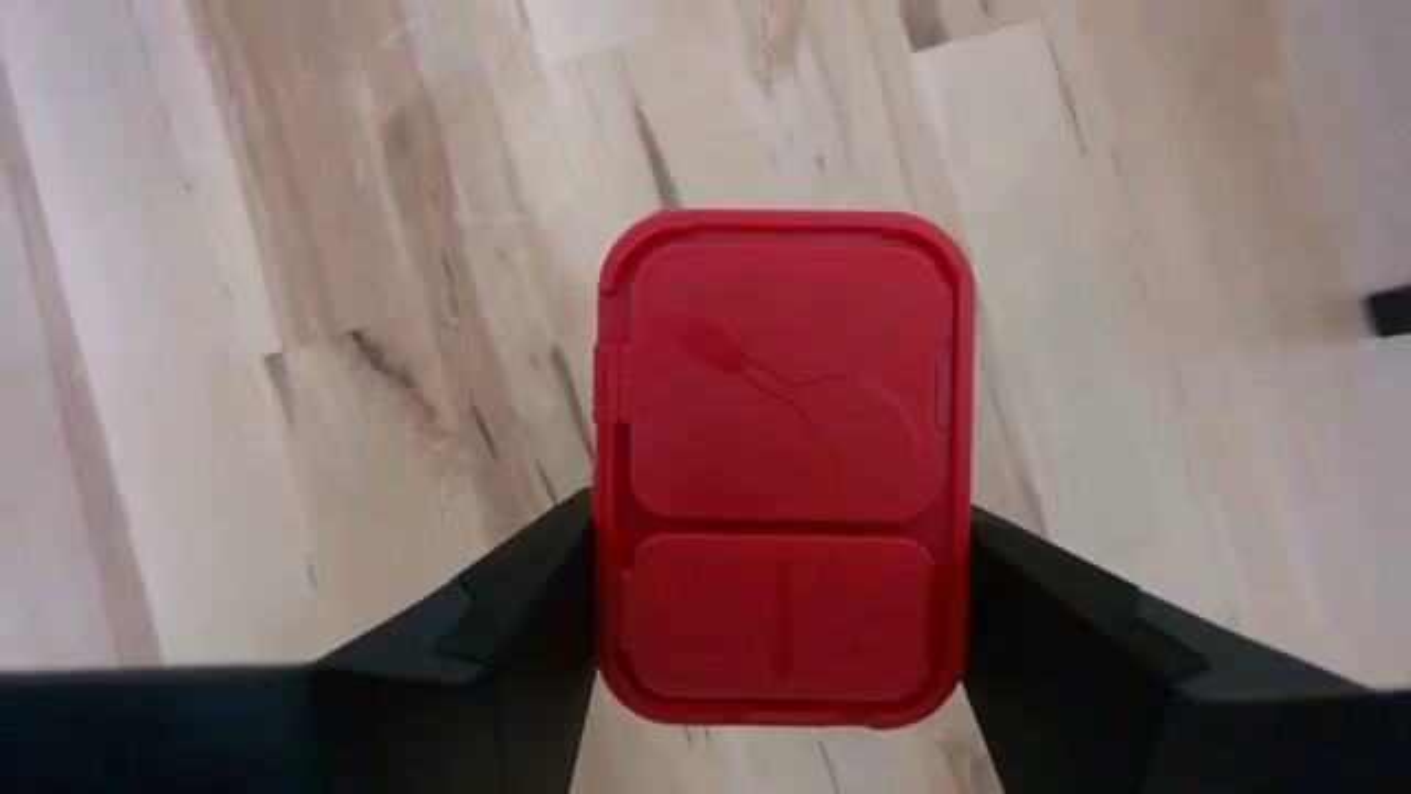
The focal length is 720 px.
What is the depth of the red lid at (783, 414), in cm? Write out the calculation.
True size ≈ 6.3 cm
Edge pixels: (783, 212), (783, 722)
Apparent size = 722 - 212 = 510 px
Distance from the camera = focal length · true size / apparent size = 720 · 6.3 / 510 = 8.9 cm
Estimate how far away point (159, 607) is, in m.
0.179
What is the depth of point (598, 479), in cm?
9.0
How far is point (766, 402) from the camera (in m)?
0.086
